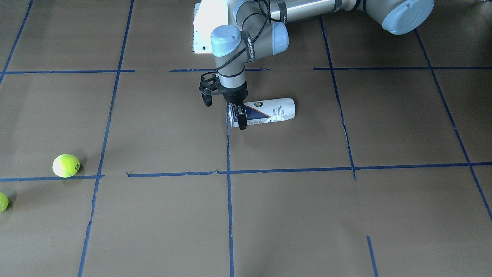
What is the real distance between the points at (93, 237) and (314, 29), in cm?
107.7
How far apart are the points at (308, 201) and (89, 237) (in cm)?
63.5
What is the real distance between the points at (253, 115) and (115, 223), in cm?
51.4
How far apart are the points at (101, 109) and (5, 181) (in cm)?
33.6
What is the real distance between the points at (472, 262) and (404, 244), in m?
0.192
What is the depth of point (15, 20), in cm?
102.9
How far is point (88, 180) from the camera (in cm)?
80.6
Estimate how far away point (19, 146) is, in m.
0.839
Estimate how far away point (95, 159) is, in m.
0.832
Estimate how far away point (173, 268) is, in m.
0.721
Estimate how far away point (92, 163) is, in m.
0.825
